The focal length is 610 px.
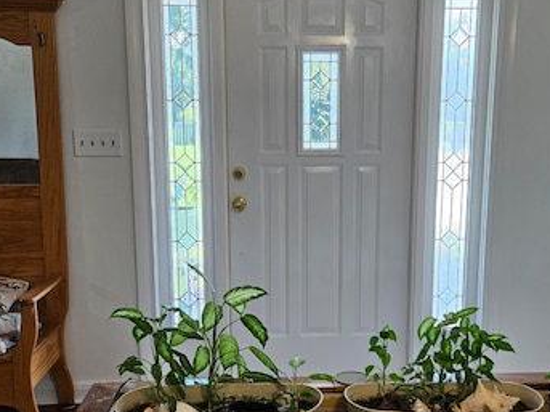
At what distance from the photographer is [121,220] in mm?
2555

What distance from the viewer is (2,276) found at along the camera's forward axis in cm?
251

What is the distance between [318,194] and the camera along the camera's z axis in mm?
2620

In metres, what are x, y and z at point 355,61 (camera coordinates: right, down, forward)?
(0.34, -0.59, 2.54)

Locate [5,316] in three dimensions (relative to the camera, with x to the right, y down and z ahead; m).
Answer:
(-0.96, 0.40, 2.23)

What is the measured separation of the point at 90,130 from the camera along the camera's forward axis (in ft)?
8.24

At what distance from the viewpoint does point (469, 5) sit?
8.26 feet

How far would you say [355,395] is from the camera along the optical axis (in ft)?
4.86

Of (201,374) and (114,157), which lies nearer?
(201,374)

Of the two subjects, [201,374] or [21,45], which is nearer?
[201,374]

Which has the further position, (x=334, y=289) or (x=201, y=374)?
(x=334, y=289)

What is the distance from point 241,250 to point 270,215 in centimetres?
20

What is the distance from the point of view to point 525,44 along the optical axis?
244cm

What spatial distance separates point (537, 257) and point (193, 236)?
1.49 meters

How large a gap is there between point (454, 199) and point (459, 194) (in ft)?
0.10

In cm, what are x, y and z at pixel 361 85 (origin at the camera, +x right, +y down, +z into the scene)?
(37, -50, 256)

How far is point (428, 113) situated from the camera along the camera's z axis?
2.52m

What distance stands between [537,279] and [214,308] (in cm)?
171

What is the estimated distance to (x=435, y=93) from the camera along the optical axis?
2529 millimetres

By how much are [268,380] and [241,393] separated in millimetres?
76

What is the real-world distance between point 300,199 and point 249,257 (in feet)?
1.10
